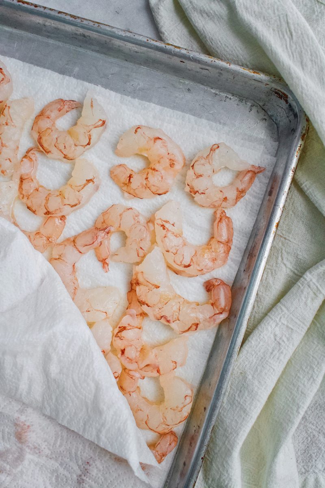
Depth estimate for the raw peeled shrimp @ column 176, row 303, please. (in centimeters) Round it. 48 cm
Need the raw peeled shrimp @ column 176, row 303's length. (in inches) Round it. 3 in
